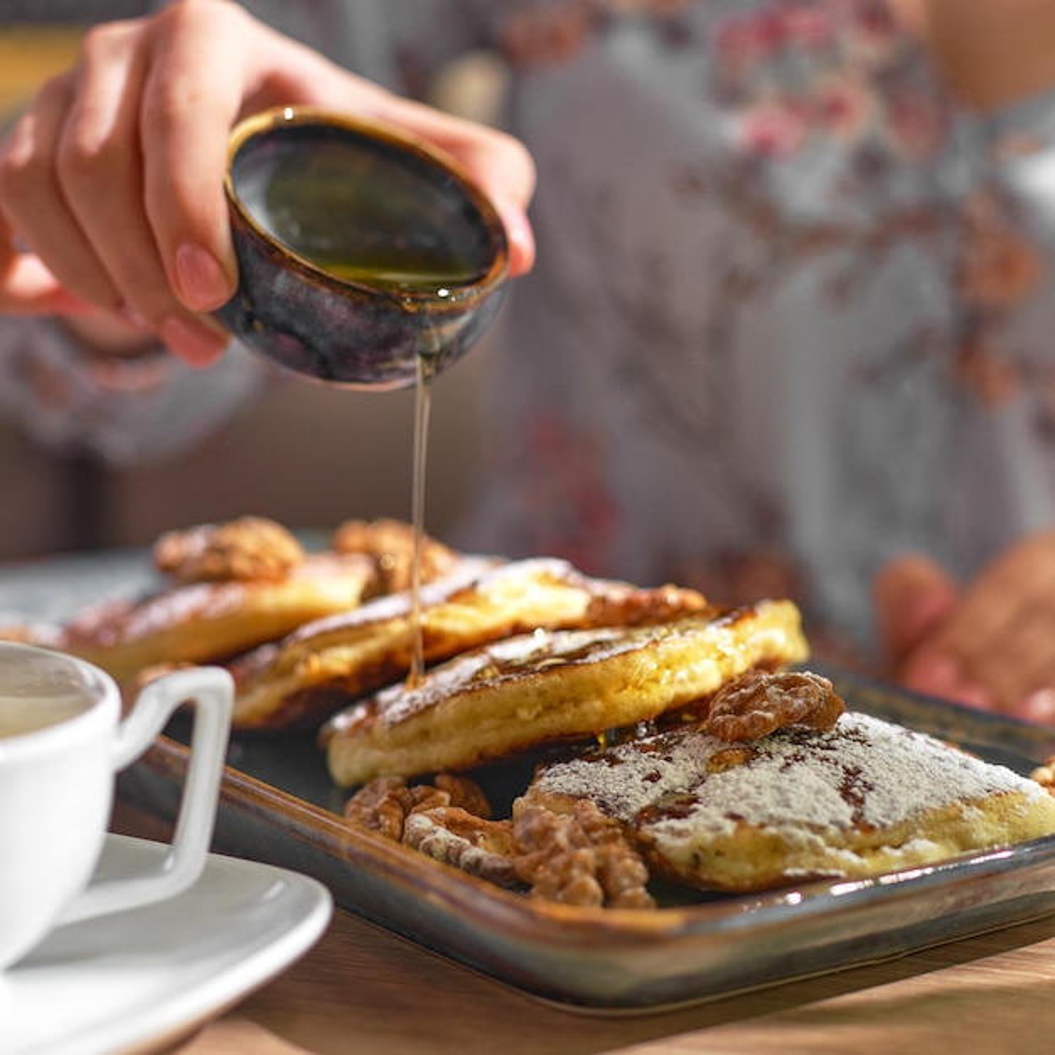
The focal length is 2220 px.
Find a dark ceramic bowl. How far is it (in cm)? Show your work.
Location: (356, 250)
Edge pixels: (231, 139), (471, 344)
Apparent span = √((471 - 231)² + (344 - 139)²) = 316 px
Physical span ≈ 6.6 cm
Depth = focal length · physical span / apparent span = 2220 · 6.6 / 316 = 46.4 cm
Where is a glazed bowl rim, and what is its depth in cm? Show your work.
Location: (390, 137)
Edge pixels: (231, 130), (508, 265)
Apparent span = √((508 - 231)² + (265 - 130)²) = 308 px
Physical span ≈ 6.5 cm
Depth = focal length · physical span / apparent span = 2220 · 6.5 / 308 = 46.9 cm
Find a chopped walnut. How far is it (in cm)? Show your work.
Location: (228, 551)
Edge pixels: (154, 555), (302, 548)
Apparent span = √((302 - 154)² + (555 - 548)²) = 148 px
Physical span ≈ 3.5 cm
Depth = focal length · physical span / apparent span = 2220 · 3.5 / 148 = 52.5 cm
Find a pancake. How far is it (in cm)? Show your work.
Location: (555, 691)
Edge pixels: (329, 749), (797, 627)
Apparent span = √((797 - 329)² + (749 - 627)²) = 484 px
Physical span ≈ 9.0 cm
Depth = focal length · physical span / apparent span = 2220 · 9.0 / 484 = 41.3 cm
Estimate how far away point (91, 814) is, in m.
0.338
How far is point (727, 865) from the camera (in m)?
0.362
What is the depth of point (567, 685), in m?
0.404
